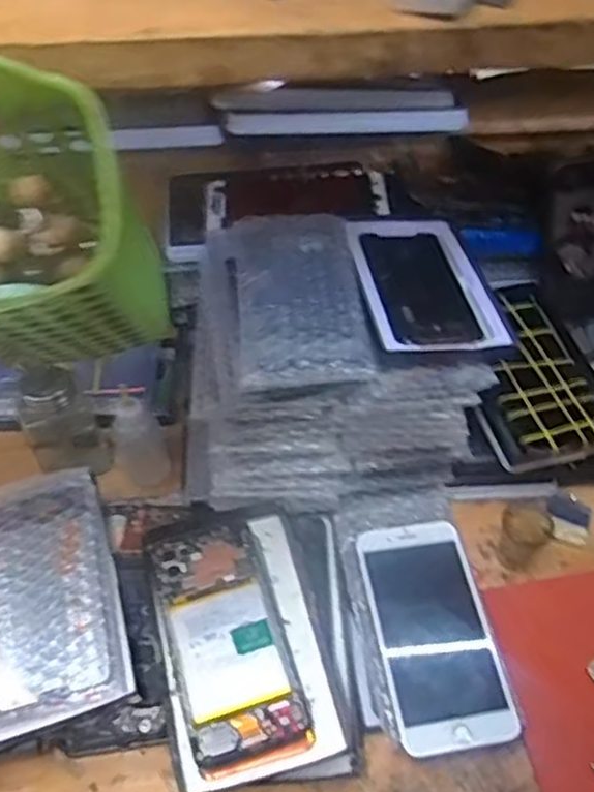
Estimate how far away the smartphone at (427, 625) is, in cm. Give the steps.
Edges: (392, 528), (463, 751)
Physical span parallel to the image plane ≈ 16.1 cm
Span in the image = sqrt((463 - 392)^2 + (751 - 528)^2) = 234 px
Focal length ≈ 750 px
Depth = focal length * physical span / span in the image = 750 * 16.1 / 234 = 51.6 cm
